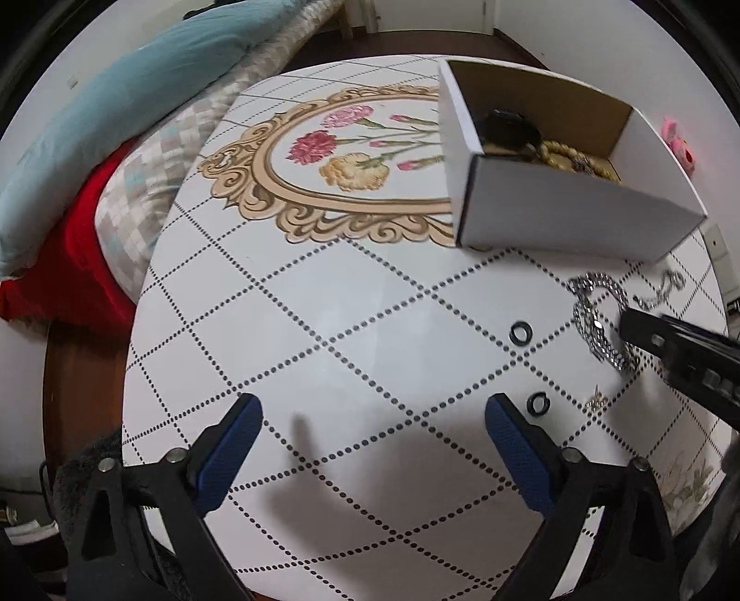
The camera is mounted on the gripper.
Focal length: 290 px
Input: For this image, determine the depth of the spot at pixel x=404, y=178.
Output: 0.186 meters
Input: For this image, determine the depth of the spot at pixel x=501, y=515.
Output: 0.112 meters
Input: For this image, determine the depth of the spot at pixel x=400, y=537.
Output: 0.116 meters
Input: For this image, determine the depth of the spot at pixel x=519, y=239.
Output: 0.149 meters
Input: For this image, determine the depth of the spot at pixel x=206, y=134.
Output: 0.294 meters
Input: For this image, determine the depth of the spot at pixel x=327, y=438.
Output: 0.139 meters
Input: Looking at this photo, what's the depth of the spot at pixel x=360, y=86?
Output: 0.243 meters
